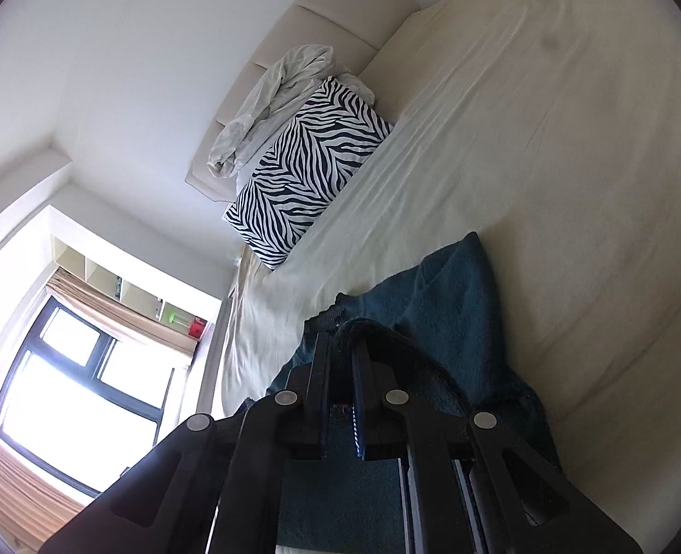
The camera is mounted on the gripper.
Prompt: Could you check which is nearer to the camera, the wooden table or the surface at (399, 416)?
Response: not visible

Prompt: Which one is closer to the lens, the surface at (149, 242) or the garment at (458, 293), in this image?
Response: the garment at (458, 293)

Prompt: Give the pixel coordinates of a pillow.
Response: (311, 168)

